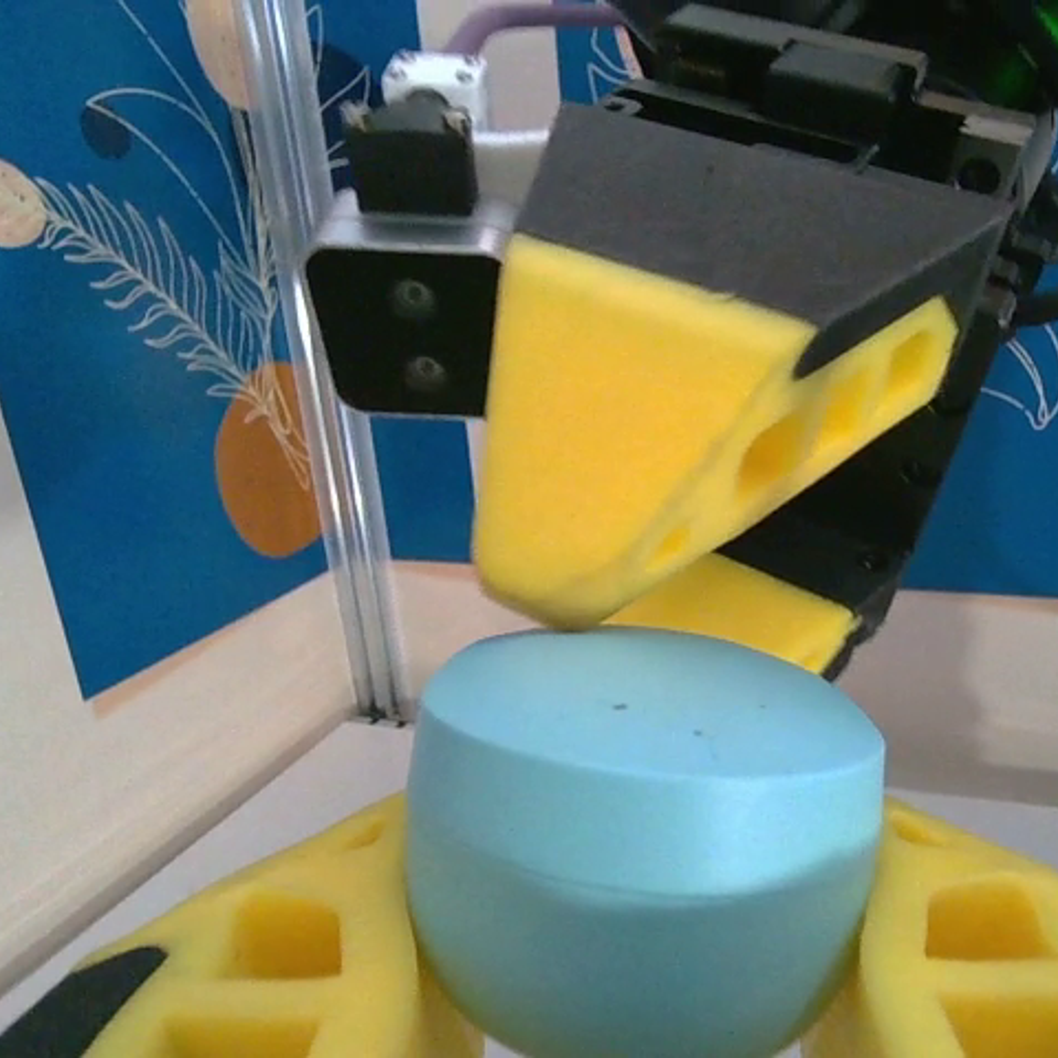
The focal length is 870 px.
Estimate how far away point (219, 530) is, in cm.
66.9
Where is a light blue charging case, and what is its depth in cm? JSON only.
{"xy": [646, 849], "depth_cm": 6.1}
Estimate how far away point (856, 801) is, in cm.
6.9
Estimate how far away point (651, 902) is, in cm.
6.0
